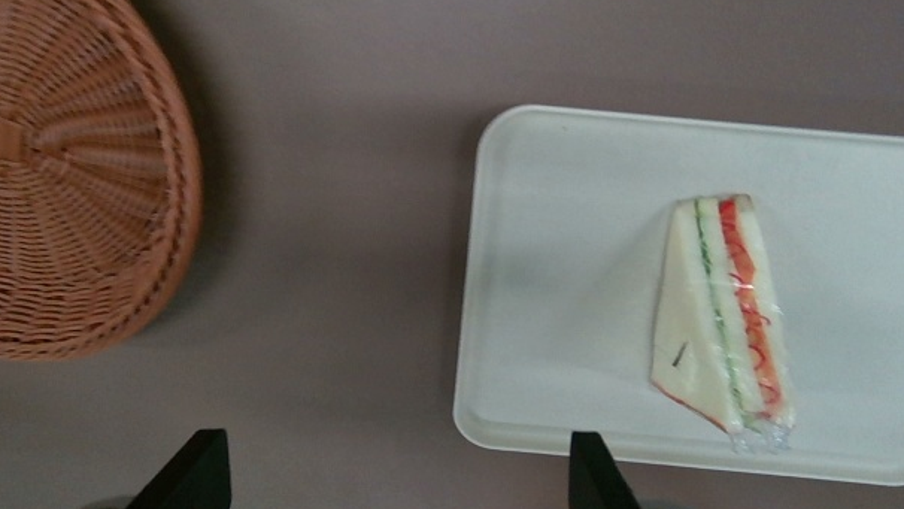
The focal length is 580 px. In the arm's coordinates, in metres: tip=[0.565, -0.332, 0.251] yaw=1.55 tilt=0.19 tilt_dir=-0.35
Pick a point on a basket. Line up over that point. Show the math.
Basket: at (82, 164)
Going straight down, the gripper lands at: (449, 204)
Error right in the image: about -0.244 m
Error up in the image: about 0.030 m
Image right, in the arm's axes = (cos(yaw), sin(yaw)) = (cos(1.55), sin(1.55)) = (0.021, 1.000)
Image up, in the arm's axes = (-sin(yaw), cos(yaw)) = (-1.000, 0.021)
Move = error right * image right + error up * image up = -0.244 * (0.021, 1.000) + 0.030 * (-1.000, 0.021) = (-0.035, -0.243) m
Target = tip + move = (0.565, -0.332) + (-0.035, -0.243) = (0.530, -0.575) m
Distance to move = sqrt((-0.035)^2 + (-0.243)^2) = 0.246 m
Lined up before moving (within 0.02 m)? 0.246 >= 0.02, so no
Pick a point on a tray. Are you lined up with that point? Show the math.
Tray: at (578, 191)
Going straight down, the gripper lands at: (449, 204)
Error right in the image: about 0.085 m
Error up in the image: about 0.010 m
Image right, in the arm's axes = (cos(yaw), sin(yaw)) = (cos(1.55), sin(1.55)) = (0.021, 1.000)
Image up, in the arm's axes = (-sin(yaw), cos(yaw)) = (-1.000, 0.021)
Move = error right * image right + error up * image up = 0.085 * (0.021, 1.000) + 0.010 * (-1.000, 0.021) = (-0.008, 0.085) m
Target = tip + move = (0.565, -0.332) + (-0.008, 0.085) = (0.557, -0.247) m
Distance to move = sqrt((-0.008)^2 + 0.085^2) = 0.085 m
Lined up (within 0.02 m)? 0.085 >= 0.02, so no
